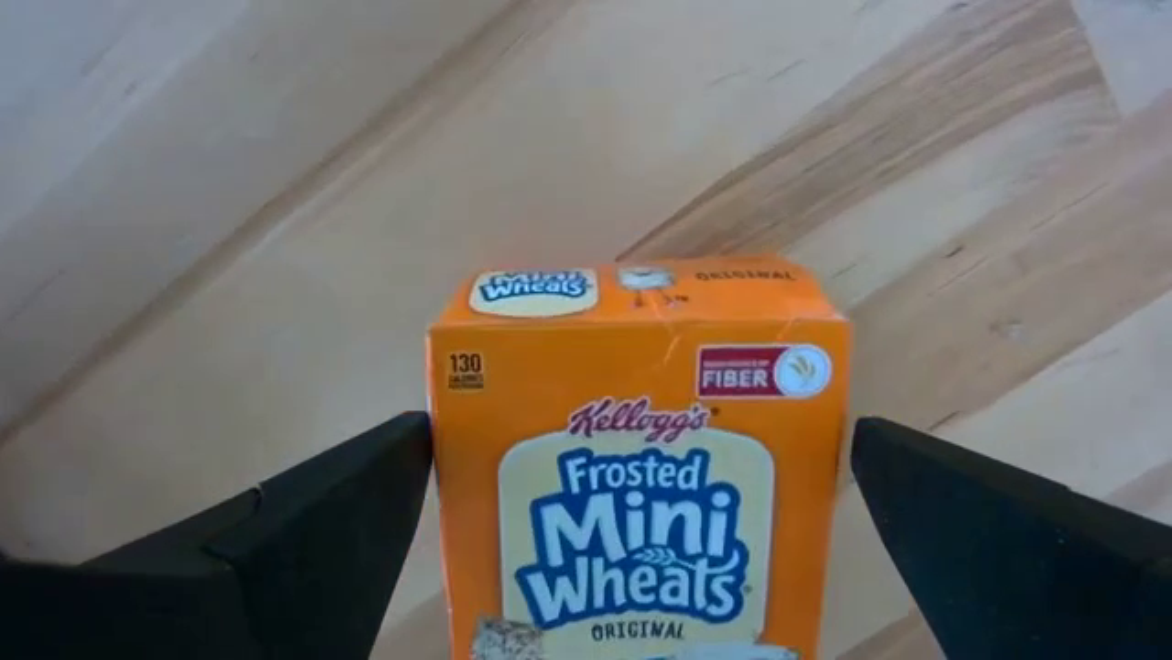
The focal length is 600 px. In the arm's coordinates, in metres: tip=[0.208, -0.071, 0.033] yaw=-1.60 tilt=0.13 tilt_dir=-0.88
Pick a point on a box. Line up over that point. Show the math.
Box: pixel (643, 457)
Going straight down, the gripper lands at: (646, 438)
Offset right in the image ≈ -0.002 m
Offset up in the image ≈ 0.001 m
Image right, in the arm's axes = (cos(yaw), sin(yaw)) = (cos(-1.60), sin(-1.60)) = (-0.029, -1.000)
Image up, in the arm's axes = (-sin(yaw), cos(yaw)) = (1.000, -0.029)
Move = offset right · image right + offset up · image up = -0.002 · (-0.029, -1.000) + 0.001 · (1.000, -0.029) = (0.001, 0.002) m
New position = tip + move = (0.208, -0.071) + (0.001, 0.002) = (0.209, -0.069) m
Length of the move = √(0.001² + 0.002²) = 0.002 m
Lined up before the move (within 0.02 m)? 0.002 < 0.02, so yes
